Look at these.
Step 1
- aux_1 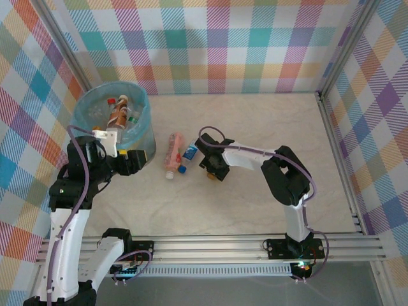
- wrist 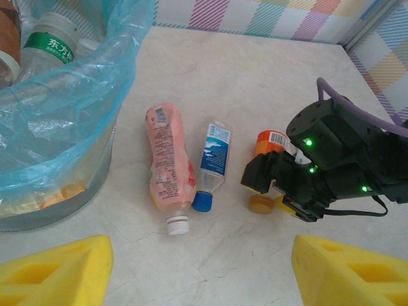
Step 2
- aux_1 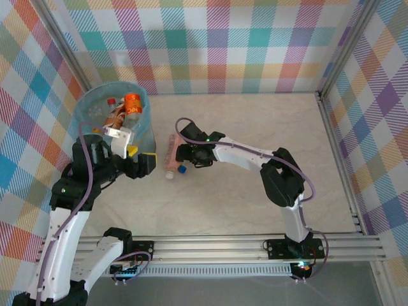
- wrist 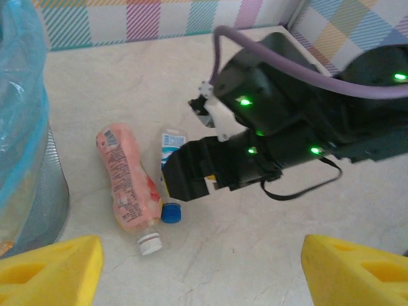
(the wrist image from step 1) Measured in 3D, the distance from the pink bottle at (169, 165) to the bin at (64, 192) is 20.8 cm.
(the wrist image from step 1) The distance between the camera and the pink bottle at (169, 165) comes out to 35.9 cm.
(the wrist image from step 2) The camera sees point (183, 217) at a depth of 41.3 cm.
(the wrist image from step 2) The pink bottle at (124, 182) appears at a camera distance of 35.6 cm.
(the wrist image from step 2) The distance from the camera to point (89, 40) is 59.3 cm.
